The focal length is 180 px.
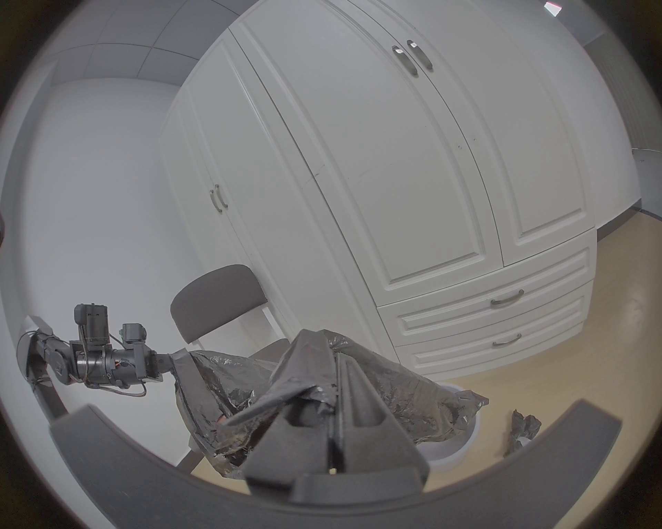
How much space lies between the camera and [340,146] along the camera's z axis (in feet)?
1.369

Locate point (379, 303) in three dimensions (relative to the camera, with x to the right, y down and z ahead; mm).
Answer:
(154, 124, 549)

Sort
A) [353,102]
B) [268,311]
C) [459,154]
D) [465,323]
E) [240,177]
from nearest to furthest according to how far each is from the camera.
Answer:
1. [459,154]
2. [353,102]
3. [465,323]
4. [240,177]
5. [268,311]

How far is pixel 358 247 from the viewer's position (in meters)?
0.506

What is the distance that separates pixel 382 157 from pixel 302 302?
54.1 centimetres

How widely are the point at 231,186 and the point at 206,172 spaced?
18.3 centimetres

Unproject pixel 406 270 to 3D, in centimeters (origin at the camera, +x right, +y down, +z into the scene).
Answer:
(21.2, 1.7, 48.1)

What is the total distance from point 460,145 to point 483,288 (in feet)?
1.257

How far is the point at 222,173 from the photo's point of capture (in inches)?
22.73

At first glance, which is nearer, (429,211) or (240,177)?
(429,211)

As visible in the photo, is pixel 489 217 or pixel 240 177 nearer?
pixel 489 217

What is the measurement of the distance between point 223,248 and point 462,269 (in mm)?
888

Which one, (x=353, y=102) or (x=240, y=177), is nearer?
(x=353, y=102)

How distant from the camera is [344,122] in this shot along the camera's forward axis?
0.389 m

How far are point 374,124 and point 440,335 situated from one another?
2.140 ft

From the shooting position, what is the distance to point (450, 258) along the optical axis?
42.5 cm

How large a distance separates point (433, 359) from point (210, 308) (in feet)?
2.799

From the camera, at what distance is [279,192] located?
0.527 meters

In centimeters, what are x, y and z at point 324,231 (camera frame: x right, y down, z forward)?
(-1.8, -9.8, 52.4)

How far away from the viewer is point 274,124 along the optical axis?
44.6 centimetres

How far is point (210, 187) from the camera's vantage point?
0.626 metres

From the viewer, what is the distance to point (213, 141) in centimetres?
53.8

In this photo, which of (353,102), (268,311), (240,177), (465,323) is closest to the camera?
(353,102)
